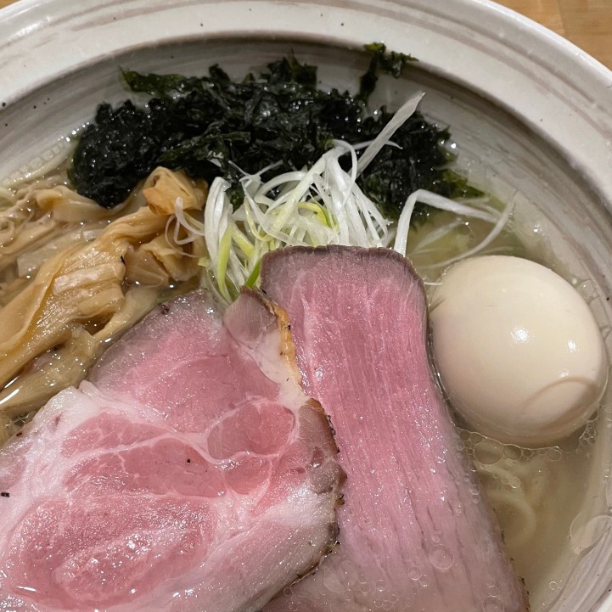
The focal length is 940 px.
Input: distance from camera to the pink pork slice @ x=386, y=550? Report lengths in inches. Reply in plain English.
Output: From the viewpoint of this photo, the pink pork slice @ x=386, y=550 is 9 inches away.
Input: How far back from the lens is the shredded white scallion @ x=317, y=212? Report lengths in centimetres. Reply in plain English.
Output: The distance from the camera to the shredded white scallion @ x=317, y=212 is 26 centimetres.
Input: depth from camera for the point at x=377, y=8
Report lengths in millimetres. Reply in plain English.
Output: Seen from the camera, the point at x=377, y=8 lies at a depth of 259 millimetres.
